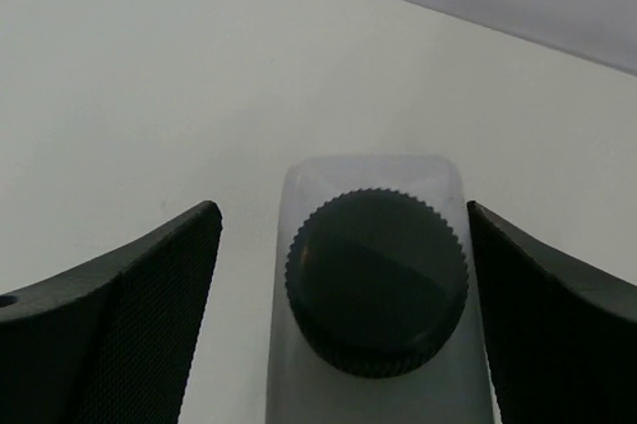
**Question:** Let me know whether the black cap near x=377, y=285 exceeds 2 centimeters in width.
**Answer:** Yes

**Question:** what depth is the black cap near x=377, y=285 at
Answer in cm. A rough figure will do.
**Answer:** That's 9 centimeters.

